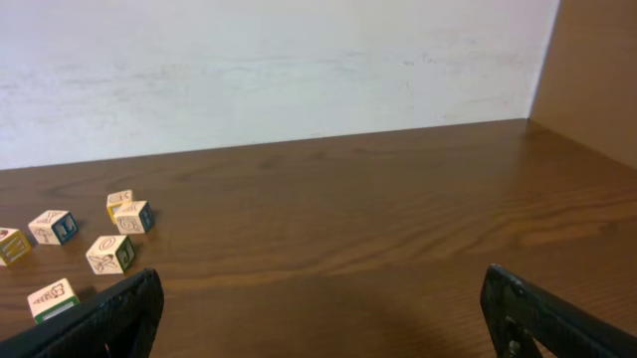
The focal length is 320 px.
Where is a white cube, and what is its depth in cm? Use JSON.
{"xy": [133, 215], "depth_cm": 38.2}
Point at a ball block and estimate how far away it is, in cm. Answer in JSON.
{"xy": [111, 253], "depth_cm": 32.5}
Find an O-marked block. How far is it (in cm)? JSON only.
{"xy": [117, 198], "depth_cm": 41.3}
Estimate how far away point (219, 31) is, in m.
0.50
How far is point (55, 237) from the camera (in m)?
0.38
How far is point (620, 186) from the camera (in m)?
0.45
